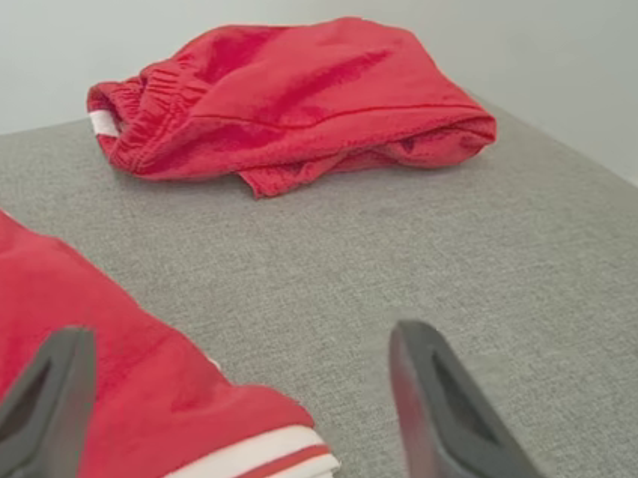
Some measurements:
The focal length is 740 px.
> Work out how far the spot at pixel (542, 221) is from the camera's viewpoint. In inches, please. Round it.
14 inches
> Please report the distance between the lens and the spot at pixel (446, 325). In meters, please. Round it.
0.28 meters
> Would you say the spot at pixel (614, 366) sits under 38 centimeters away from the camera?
yes
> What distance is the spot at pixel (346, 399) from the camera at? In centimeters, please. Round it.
24 centimeters
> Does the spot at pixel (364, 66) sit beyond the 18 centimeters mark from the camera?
yes
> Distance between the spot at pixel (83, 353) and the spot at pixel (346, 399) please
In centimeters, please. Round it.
15 centimeters
